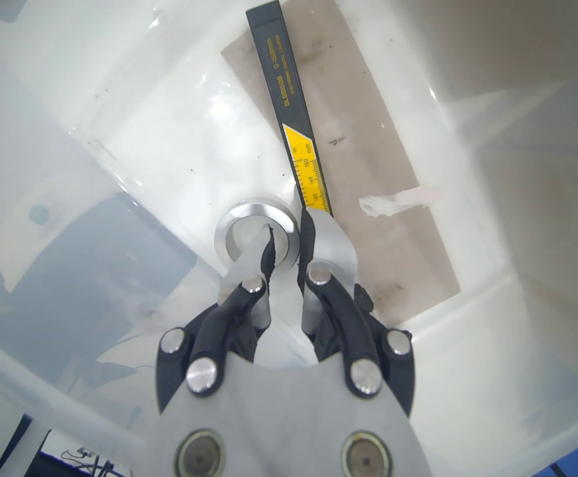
Query: the depth at the point at column 183, row 264 (centimeters)? Digits only.
Result: 14.3
Query: how much further is the point at column 482, row 323 than the point at column 166, row 109 from the cam
Answer in centimeters. Digits only.
Result: 6.5
Query: Could you estimate how far the point at column 350, row 161 is from the camera (centimeters)? Digits only.
Result: 12.3
Query: Given the point at column 445, row 203 and the point at column 393, row 350, return the one farther from the camera.
Result: point at column 445, row 203
Query: Quick one: depth of the point at column 492, row 136 (centimeters)? Digits only.
Result: 11.9
